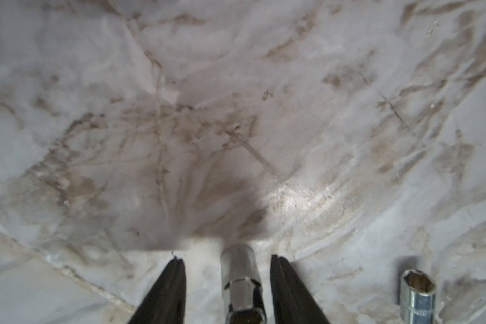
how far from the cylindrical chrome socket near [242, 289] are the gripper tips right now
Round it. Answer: 0.01 meters
